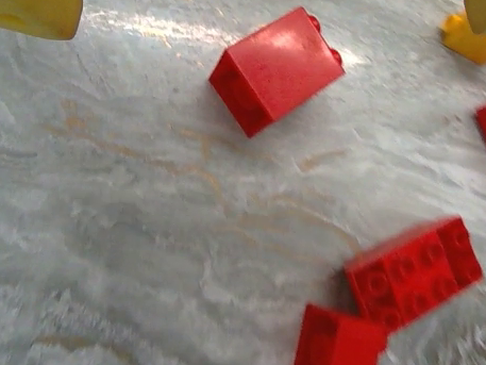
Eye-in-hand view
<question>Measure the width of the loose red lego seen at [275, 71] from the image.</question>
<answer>Approximately 1.2 inches.</answer>
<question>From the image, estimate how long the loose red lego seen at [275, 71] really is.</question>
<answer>Approximately 1.9 inches.</answer>
